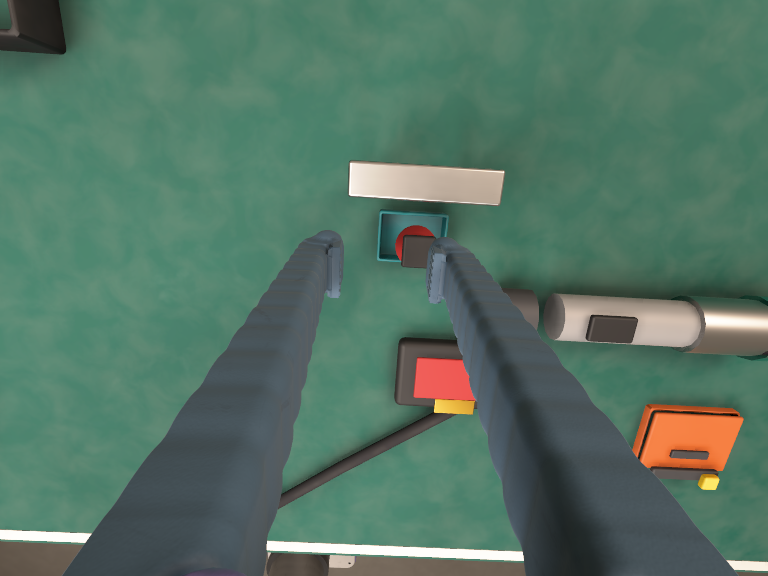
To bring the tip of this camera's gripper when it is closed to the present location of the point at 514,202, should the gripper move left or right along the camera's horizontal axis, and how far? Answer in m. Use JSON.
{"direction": "right", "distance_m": 0.146}

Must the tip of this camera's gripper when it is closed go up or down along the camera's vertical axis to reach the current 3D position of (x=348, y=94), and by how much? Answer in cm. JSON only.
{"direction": "up", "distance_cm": 18.3}

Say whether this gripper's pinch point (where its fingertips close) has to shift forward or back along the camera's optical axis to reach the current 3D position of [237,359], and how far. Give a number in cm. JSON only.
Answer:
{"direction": "back", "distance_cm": 19.4}

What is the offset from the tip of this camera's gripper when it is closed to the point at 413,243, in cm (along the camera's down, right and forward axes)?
(-2.1, 2.5, 3.5)

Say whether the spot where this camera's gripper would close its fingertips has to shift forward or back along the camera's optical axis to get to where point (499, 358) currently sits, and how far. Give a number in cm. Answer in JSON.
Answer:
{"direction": "back", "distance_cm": 17.8}

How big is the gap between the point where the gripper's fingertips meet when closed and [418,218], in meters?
0.144

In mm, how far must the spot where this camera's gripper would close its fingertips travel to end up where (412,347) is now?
179

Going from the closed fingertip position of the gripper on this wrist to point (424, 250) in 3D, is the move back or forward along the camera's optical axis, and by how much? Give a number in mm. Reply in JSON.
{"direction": "forward", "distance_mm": 37}

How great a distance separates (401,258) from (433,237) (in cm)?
3.4

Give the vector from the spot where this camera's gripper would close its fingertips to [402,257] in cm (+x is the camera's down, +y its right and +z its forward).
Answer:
(-0.9, 1.6, 4.0)

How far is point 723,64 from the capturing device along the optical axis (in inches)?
15.25

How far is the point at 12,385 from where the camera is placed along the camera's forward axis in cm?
49.1

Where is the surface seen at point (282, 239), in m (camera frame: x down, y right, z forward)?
(-0.056, -0.117, 0.437)

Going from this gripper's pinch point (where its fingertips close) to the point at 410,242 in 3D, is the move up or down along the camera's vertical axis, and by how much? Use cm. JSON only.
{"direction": "up", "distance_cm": 2.2}

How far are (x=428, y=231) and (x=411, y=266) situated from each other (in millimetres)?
41

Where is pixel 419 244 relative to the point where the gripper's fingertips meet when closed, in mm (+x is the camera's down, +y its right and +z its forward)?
(-21, 30, 35)

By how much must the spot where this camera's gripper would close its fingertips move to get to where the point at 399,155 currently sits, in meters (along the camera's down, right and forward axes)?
(-0.126, 0.016, 0.109)

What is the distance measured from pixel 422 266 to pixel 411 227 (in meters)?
0.042

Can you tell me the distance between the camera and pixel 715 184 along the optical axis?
42.2 cm

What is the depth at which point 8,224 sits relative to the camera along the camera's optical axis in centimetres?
43.1
